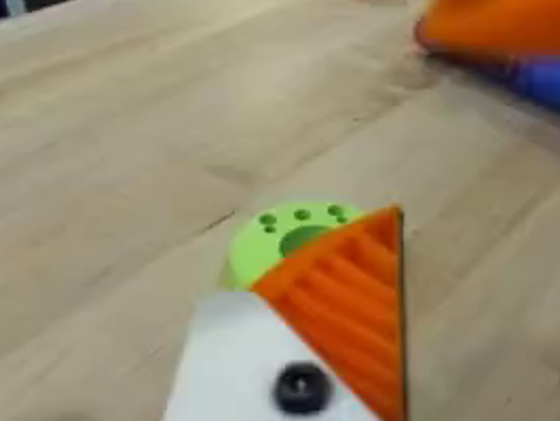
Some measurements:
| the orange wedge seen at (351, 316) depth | 159 millimetres |
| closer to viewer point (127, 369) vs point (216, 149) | point (127, 369) |
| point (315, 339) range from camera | 163 millimetres |
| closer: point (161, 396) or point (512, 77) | point (161, 396) |
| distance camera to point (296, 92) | 583 millimetres |
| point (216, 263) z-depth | 429 millimetres |
